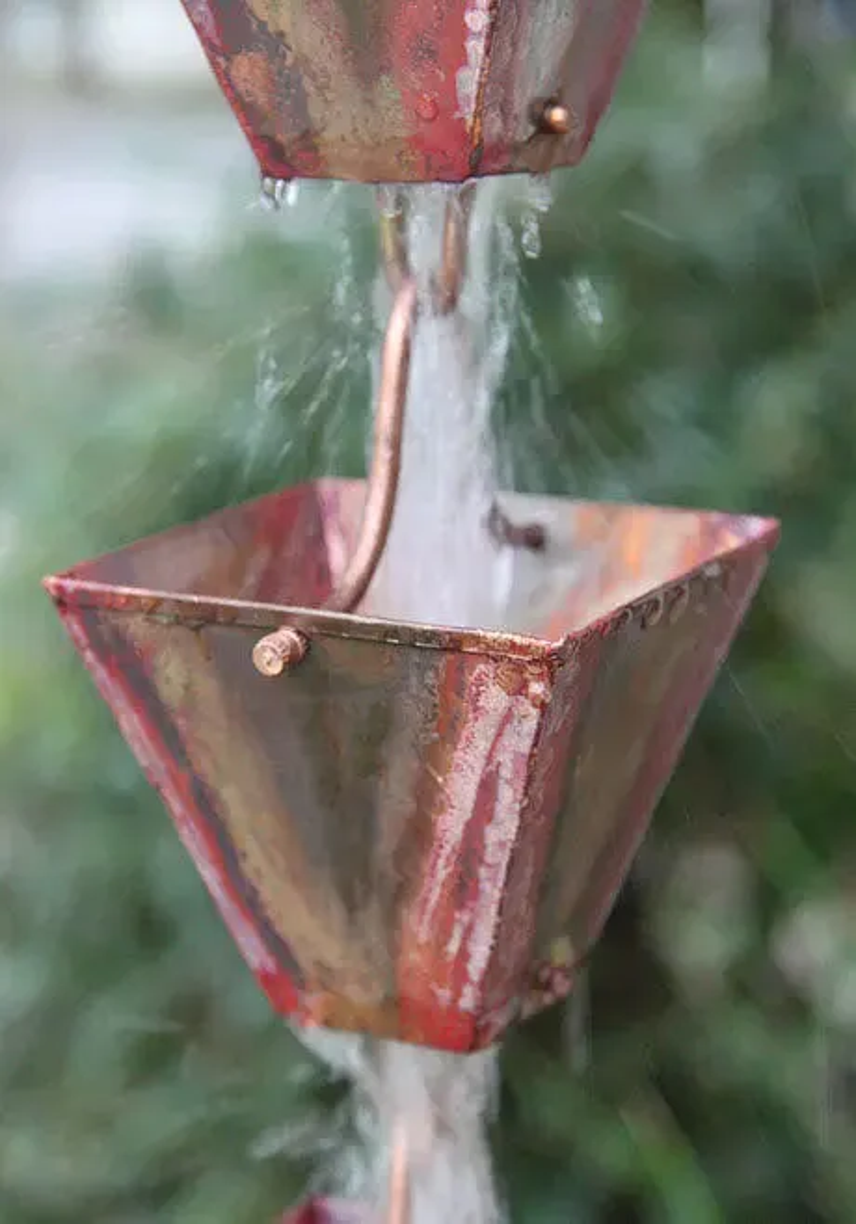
For the curved copper wire @ (382, 451), the width is 0.4 cm.
The camera is separated from the curved copper wire @ (382, 451) by 31.5 cm.
